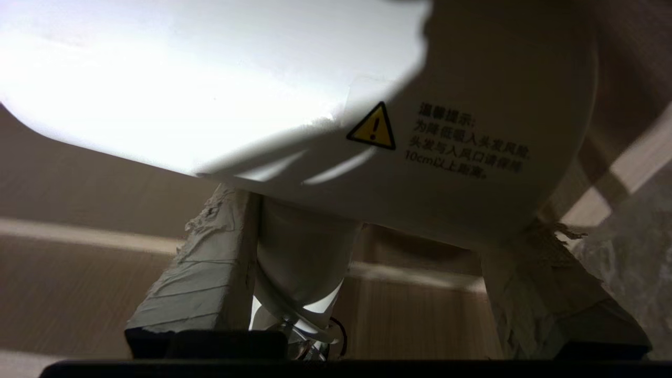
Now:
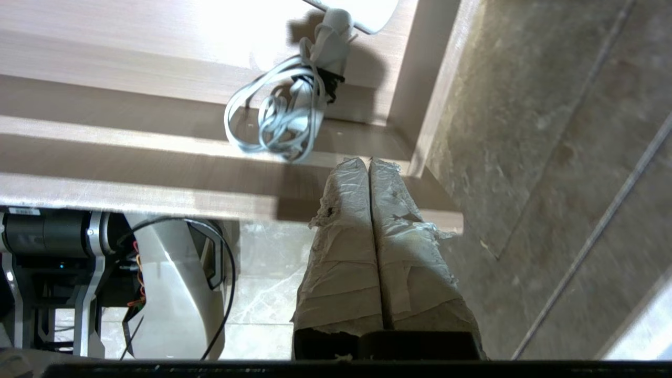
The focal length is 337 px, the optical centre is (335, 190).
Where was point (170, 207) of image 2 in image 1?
out of view
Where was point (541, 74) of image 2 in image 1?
out of view
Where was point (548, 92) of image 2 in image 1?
out of view
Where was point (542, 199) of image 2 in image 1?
out of view
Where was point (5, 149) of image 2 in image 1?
out of view
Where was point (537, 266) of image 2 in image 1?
out of view
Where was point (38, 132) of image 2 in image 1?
out of view
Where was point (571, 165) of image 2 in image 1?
out of view
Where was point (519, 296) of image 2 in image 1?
out of view
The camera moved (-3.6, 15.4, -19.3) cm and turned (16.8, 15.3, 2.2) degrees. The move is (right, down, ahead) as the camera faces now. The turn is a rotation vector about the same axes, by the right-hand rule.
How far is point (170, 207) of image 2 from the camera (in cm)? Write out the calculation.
In image 1: out of view, so can't triangulate
Estimated depth ≈ 29.9 cm
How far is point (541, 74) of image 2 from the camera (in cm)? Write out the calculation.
In image 1: out of view, so can't triangulate
Estimated depth ≈ 36.7 cm
